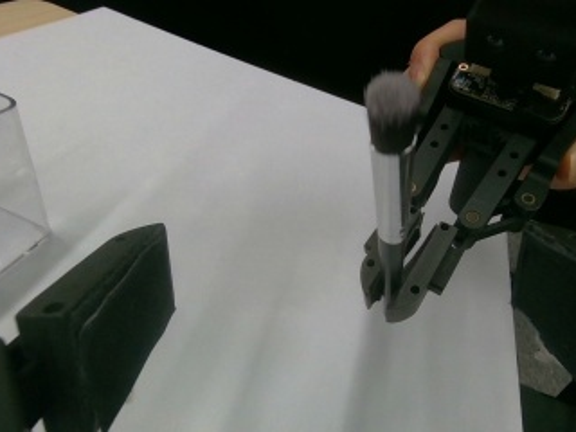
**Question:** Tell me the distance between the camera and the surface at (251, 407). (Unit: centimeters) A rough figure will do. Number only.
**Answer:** 19

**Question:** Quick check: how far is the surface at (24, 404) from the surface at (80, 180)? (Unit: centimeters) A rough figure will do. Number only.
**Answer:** 25

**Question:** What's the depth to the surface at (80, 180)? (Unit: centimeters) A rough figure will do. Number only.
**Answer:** 27

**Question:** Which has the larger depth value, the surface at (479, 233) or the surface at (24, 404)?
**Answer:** surface at (479, 233)

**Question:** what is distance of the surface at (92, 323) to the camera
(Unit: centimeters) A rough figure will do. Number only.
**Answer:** 6

